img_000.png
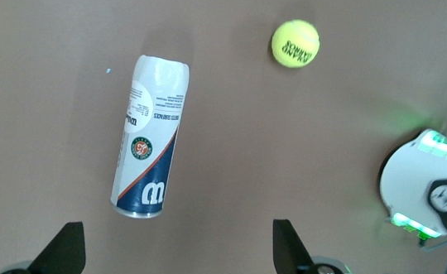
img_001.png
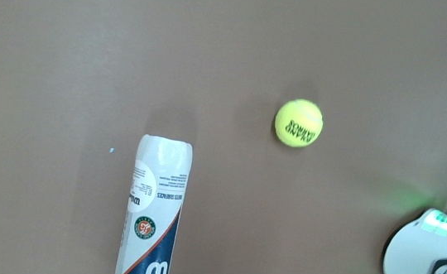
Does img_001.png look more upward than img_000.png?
yes
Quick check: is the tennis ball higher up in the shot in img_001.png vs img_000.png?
no
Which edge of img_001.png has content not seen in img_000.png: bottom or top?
top
